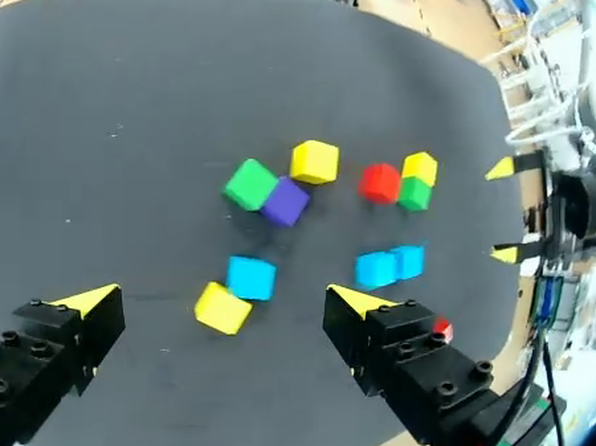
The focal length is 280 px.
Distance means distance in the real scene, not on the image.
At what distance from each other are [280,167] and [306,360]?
0.20 meters

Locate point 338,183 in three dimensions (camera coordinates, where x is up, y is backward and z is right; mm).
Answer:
(40, -284, 42)

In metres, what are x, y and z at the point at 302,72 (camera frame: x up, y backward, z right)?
(0.158, -0.267, 0.011)

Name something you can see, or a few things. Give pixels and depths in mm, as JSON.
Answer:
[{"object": "blue cube", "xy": [250, 277], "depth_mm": 216}]

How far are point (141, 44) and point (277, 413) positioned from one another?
16.40 inches

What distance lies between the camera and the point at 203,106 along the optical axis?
0.738 feet

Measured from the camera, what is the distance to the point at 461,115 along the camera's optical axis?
397 mm

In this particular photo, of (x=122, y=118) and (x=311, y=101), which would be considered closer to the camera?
(x=122, y=118)

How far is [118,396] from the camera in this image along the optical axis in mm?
195

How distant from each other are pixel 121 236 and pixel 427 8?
8.630 feet

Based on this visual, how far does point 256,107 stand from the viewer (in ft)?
0.81

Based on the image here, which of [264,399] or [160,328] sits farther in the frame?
[264,399]

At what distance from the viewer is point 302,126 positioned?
0.874 ft

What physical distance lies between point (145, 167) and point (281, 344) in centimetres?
21.1

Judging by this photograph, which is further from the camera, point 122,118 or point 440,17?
point 440,17

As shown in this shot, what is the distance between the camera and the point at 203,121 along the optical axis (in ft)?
0.74

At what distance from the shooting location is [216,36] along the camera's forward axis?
227 mm

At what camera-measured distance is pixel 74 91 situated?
17.1cm
